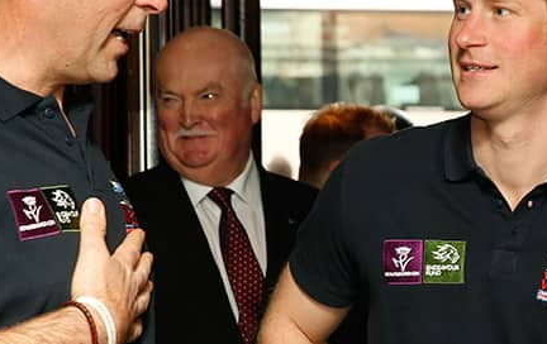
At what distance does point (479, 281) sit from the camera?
1.89 m

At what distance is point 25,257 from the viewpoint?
1676mm

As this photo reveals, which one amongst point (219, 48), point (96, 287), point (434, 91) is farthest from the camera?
point (434, 91)

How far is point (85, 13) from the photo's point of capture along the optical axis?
183cm

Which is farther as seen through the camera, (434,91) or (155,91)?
(434,91)

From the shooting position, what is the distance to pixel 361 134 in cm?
438

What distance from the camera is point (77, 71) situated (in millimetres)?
1859

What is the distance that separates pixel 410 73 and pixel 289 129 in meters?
0.96

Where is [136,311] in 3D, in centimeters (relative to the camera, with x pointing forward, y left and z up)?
(176, 18, -18)

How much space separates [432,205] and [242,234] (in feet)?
3.78

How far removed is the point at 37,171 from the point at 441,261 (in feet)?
1.93

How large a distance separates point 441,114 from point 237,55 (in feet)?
20.0

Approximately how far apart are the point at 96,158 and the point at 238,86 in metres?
1.44

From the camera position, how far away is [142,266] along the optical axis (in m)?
1.80

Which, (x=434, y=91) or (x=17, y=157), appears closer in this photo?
(x=17, y=157)

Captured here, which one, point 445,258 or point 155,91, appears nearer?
point 445,258

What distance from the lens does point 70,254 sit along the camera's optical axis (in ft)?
5.65

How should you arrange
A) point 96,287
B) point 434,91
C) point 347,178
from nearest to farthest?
point 96,287 < point 347,178 < point 434,91

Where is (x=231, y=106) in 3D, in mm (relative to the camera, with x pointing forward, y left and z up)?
(3279, 102, 158)

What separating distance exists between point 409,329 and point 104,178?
485 millimetres

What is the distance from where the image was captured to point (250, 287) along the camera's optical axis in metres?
2.99

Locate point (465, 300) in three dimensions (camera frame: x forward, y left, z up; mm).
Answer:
(1893, -275, -184)

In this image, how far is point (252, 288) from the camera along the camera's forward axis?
300 centimetres
